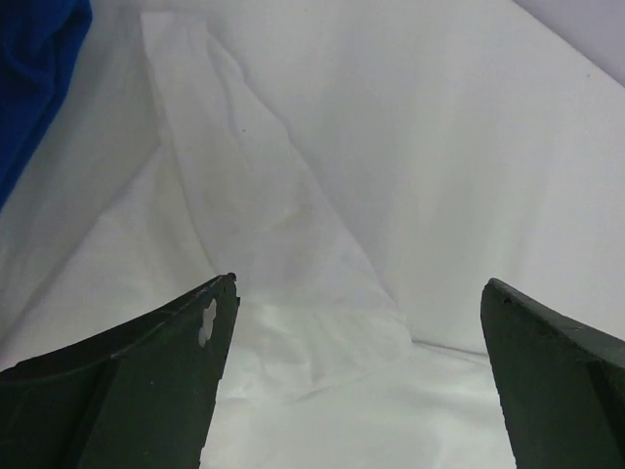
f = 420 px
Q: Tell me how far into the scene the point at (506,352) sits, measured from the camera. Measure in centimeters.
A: That's 11.6 centimeters.
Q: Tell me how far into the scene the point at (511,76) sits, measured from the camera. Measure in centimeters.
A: That's 24.6 centimeters.
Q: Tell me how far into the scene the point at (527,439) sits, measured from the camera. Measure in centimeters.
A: That's 10.1 centimeters.
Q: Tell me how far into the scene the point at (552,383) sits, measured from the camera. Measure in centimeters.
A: That's 8.8 centimeters.
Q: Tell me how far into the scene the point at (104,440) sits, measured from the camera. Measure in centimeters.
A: That's 7.8 centimeters.
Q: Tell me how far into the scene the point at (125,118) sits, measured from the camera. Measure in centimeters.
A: That's 17.4 centimeters.
